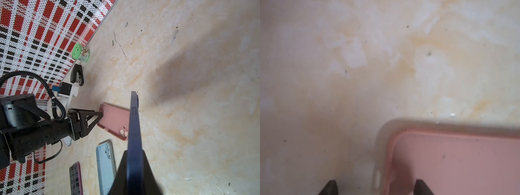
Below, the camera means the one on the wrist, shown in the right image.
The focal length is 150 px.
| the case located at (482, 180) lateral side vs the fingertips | Right. |
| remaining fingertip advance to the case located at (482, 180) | 1.0 cm. |
